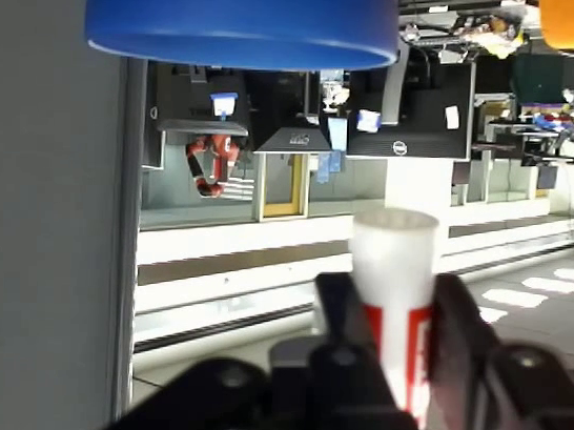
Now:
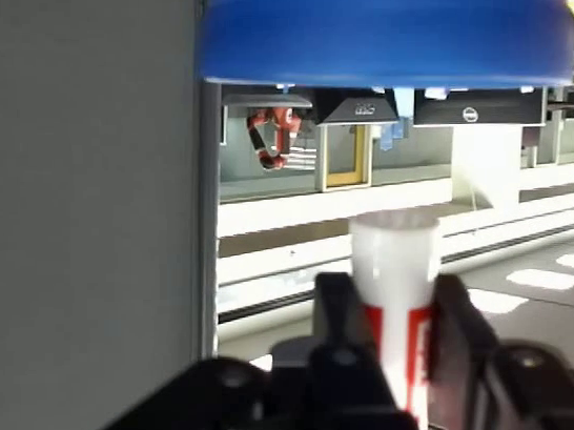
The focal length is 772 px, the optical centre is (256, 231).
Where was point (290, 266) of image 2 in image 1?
[224, 293]
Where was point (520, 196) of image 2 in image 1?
[450, 231]
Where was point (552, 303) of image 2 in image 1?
hidden
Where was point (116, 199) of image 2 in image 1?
[37, 198]
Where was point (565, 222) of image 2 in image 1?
[492, 258]
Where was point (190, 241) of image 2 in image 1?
[110, 244]
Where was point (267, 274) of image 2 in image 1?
[200, 301]
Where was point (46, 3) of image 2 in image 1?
out of view
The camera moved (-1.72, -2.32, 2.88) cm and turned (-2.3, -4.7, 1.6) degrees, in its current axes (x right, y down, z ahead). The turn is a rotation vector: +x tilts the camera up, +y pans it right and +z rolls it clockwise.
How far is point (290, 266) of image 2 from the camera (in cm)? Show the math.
Same point in image 1: (224, 293)
Lens distortion: small
Corrected for the turn = (224, 293) rotated by (2.3, 4.7, -1.6) degrees = (289, 262)
Parallax in y = 262 − 266 = -4 px, too small to triangulate
Depth ≈ 520.8 cm
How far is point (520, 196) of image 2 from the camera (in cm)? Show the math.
Same point in image 1: (450, 231)
Lens distortion: small
Corrected for the turn = (450, 231) rotated by (2.3, 4.7, -1.6) degrees = (519, 193)
Parallax in y = 193 − 196 = -3 px, too small to triangulate
Depth ≈ 721.8 cm
